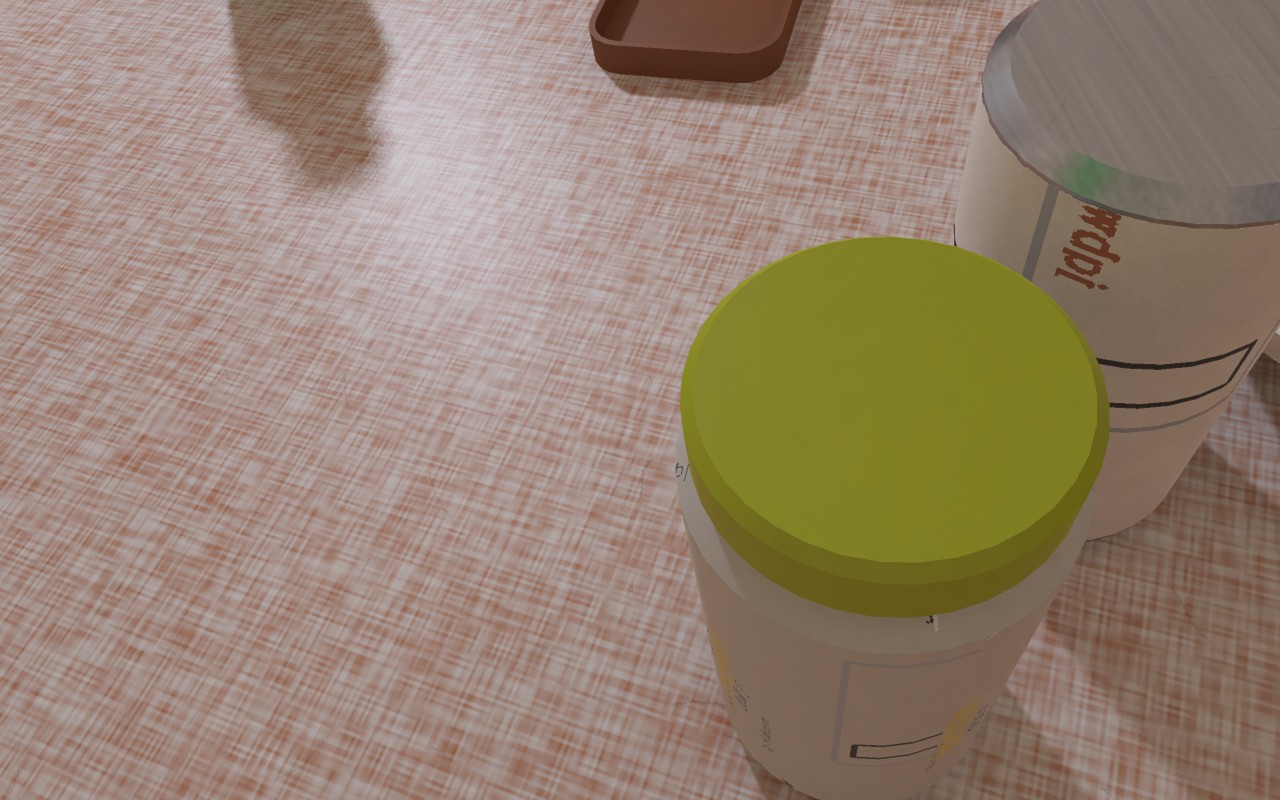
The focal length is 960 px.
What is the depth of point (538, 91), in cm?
37.5
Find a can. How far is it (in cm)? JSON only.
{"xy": [1138, 208], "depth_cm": 15.2}
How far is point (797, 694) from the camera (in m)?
0.158
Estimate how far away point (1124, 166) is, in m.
0.153
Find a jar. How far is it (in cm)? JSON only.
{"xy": [881, 501], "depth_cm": 12.2}
